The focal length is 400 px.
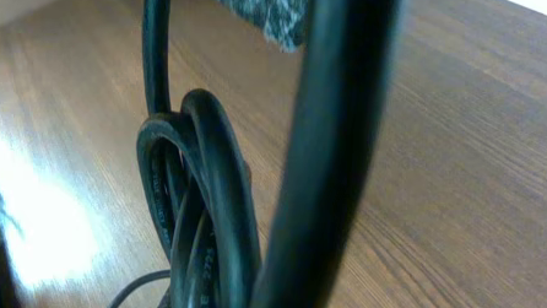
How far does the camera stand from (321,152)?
5.2 centimetres

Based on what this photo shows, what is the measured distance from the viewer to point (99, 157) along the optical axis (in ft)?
1.590

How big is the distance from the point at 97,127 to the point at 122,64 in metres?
0.133

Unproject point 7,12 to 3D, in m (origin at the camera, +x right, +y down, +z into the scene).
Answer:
(-0.528, -0.282, 0.732)

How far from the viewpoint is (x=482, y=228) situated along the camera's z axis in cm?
38.7

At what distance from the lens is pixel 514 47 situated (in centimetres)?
54.1

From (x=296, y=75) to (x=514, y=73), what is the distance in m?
0.260

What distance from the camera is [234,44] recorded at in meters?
0.604

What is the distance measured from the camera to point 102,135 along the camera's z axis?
508 mm

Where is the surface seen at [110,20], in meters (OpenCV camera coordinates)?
(-0.294, -0.242, 0.690)

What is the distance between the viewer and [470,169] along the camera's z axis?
1.409 ft

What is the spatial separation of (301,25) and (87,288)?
36.4cm

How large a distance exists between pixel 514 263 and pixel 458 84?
0.229 metres

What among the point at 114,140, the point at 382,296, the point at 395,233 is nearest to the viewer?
the point at 382,296

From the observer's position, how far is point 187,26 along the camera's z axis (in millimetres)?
651

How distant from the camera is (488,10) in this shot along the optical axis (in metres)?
0.595

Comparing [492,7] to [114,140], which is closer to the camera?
[114,140]

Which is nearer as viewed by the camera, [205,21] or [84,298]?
[84,298]

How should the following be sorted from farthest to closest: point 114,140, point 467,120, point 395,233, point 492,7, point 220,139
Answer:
point 492,7
point 114,140
point 467,120
point 395,233
point 220,139

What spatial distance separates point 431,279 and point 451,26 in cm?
37.5

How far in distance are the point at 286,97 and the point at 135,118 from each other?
0.204 metres

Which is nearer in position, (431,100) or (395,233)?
(395,233)

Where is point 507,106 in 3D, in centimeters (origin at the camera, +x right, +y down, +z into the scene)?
(26.0, -5.4, 47.9)
